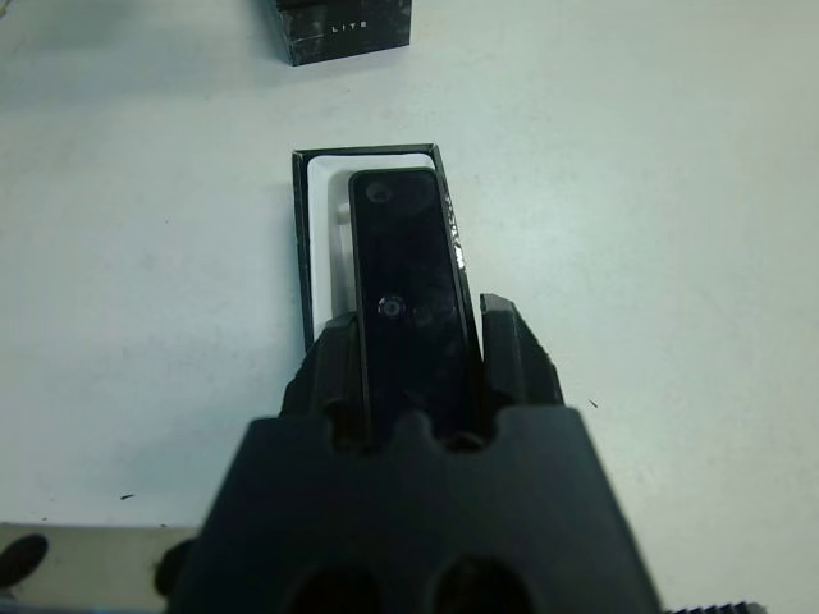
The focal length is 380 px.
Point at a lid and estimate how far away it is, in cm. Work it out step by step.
Pixel: (346, 30)
Edge pixels: (270, 33), (410, 33)
Span in pixels = 410 − 270 = 140 px
True span ≈ 6.1 cm
Depth = focal length × true span ÷ span in pixels = 380 × 6.1 ÷ 140 = 16.6 cm
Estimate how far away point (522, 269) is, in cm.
14.2
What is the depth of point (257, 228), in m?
0.138
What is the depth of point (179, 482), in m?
0.113
